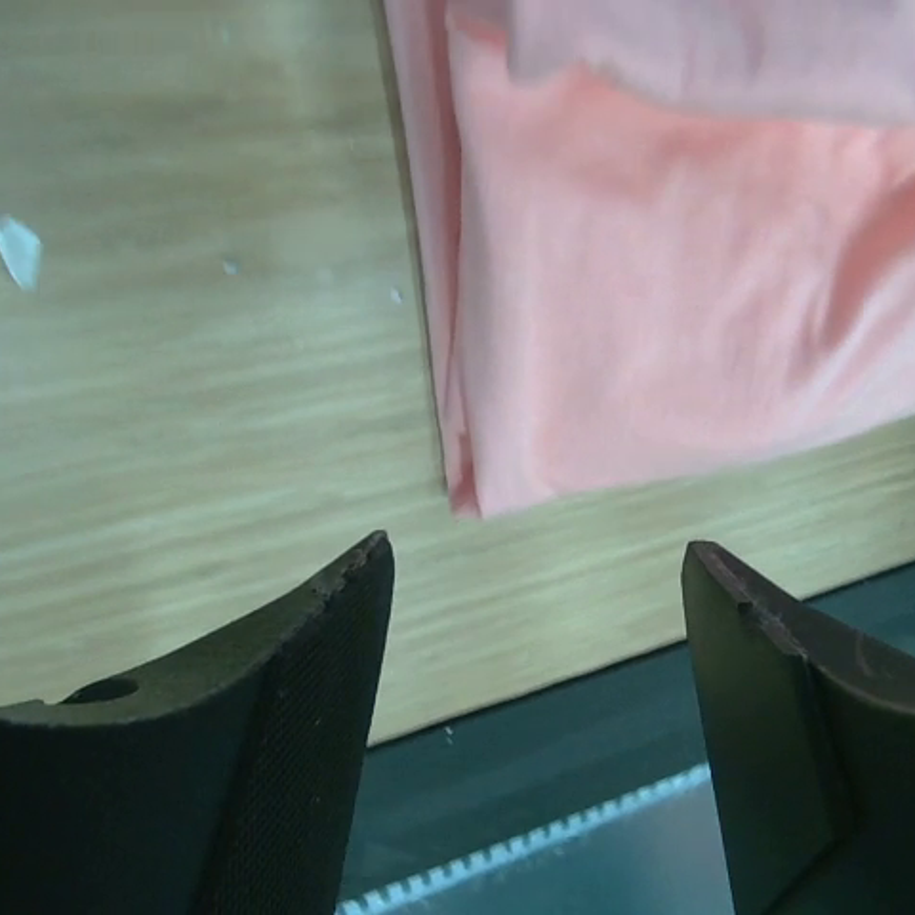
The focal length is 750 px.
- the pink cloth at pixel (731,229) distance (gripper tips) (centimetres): 12.0
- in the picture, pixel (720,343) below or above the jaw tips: above
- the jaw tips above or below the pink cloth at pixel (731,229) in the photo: below
